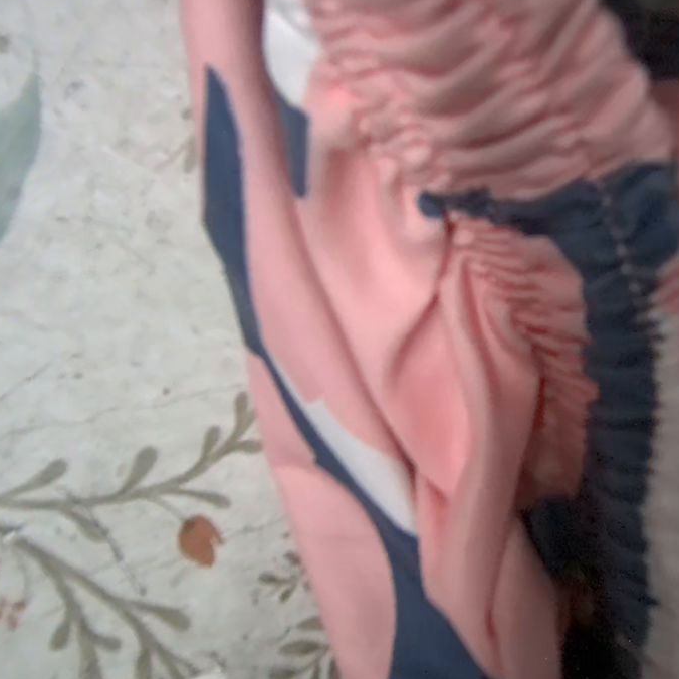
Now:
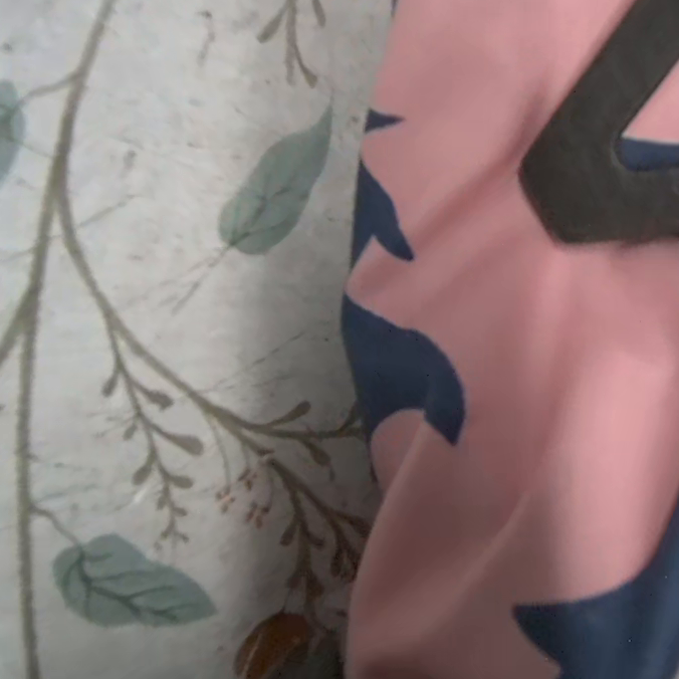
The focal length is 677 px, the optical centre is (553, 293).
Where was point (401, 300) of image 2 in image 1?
moved
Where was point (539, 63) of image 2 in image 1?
moved
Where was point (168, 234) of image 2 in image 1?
out of view
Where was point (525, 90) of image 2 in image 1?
moved
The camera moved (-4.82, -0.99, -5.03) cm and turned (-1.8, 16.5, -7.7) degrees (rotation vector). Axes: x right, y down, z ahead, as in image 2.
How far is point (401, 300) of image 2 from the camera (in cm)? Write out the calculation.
Match in image 1: it moved, so can't triangulate
Estimated depth: about 9.7 cm
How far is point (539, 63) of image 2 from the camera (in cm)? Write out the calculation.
Match in image 1: it moved, so can't triangulate
Estimated depth: about 9.0 cm
